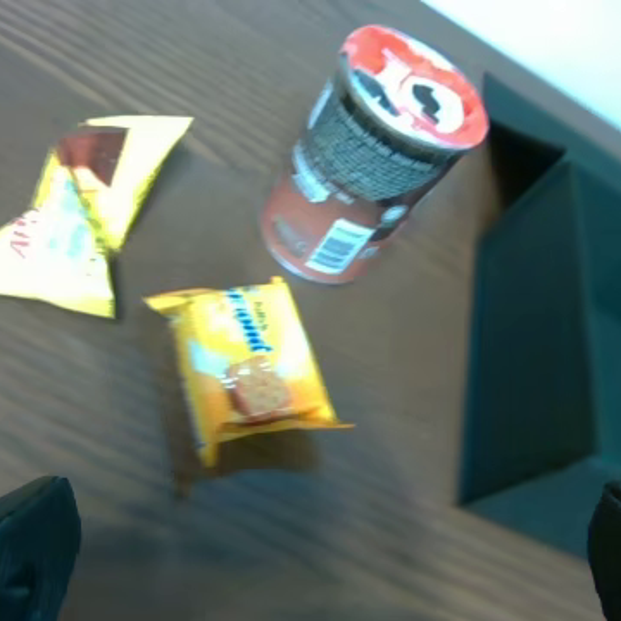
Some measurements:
**After rotating the image 180 degrees, would the yellow snack packet near 254,390 be shown higher than the yellow cheddar cheese puff packet near 112,152?**
Yes

**To get the yellow snack packet near 254,390 sliding toward the yellow cheddar cheese puff packet near 112,152, which side of it do I hit, left or right, camera view?**
Right

**Suppose I flip the picture like a mirror. Where does the yellow snack packet near 254,390 land relative to the yellow cheddar cheese puff packet near 112,152: right or left?**
Left

**Turn the image a quarter turn counterclockwise. Which of the yellow snack packet near 254,390 or the yellow cheddar cheese puff packet near 112,152 would then be further left?**
The yellow cheddar cheese puff packet

